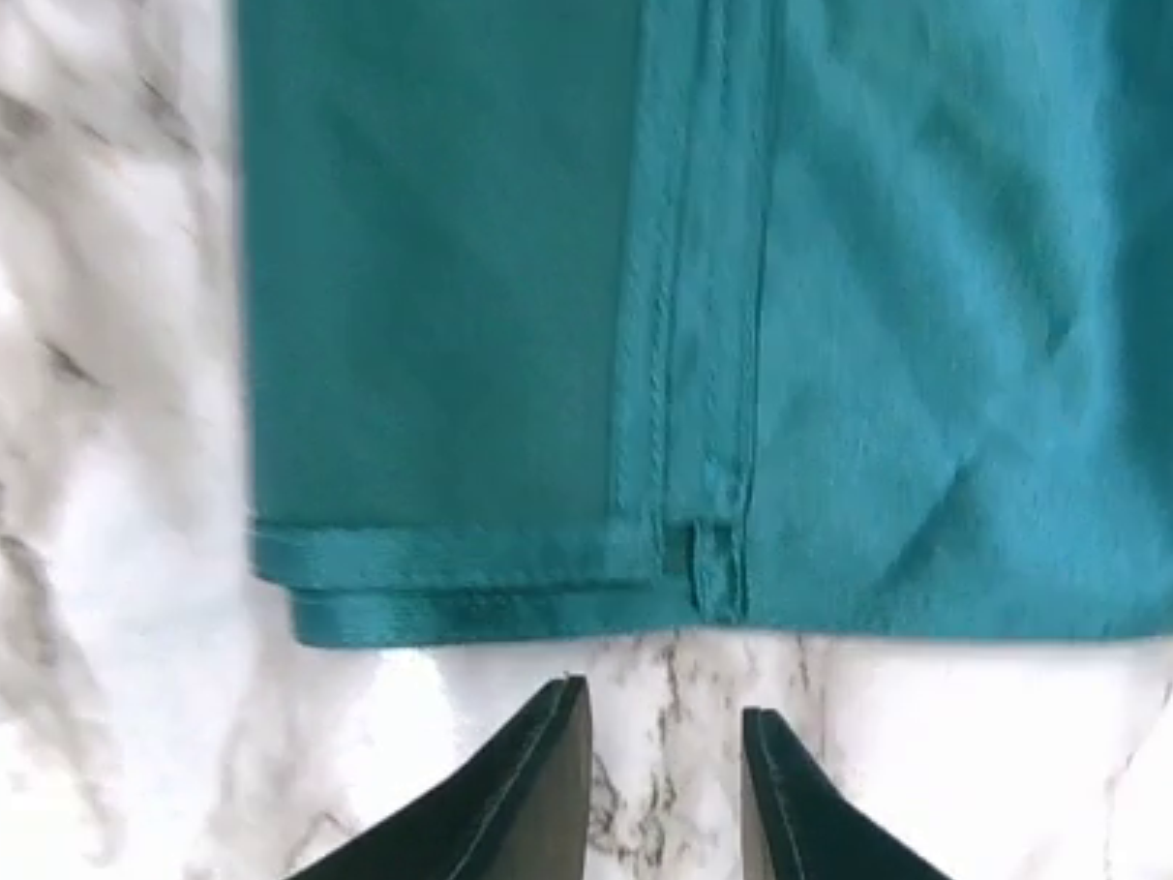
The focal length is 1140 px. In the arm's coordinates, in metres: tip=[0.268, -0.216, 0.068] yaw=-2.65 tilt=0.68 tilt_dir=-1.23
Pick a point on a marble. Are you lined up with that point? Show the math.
Marble: at (47, 715)
Spot straight below the gripper: (634, 645)
Offset right in the picture ≈ -0.097 m
Offset up in the picture ≈ -0.008 m
Picture right, in the arm's axes = (cos(yaw), sin(yaw)) = (cos(-2.65), sin(-2.65)) = (-0.882, -0.472)
Picture up, in the arm's axes = (-sin(yaw), cos(yaw)) = (0.472, -0.882)
Move = offset right × picture right + offset up × picture up = -0.097 × (-0.882, -0.472) + (-0.008) × (0.472, -0.882) = (0.082, 0.053) m
New position = tip + move = (0.268, -0.216) + (0.082, 0.053) = (0.350, -0.163) m
Length of the move = √(0.082² + 0.053²) = 0.098 m
Lined up (within 0.02 m)? 0.098 ≥ 0.02, so no
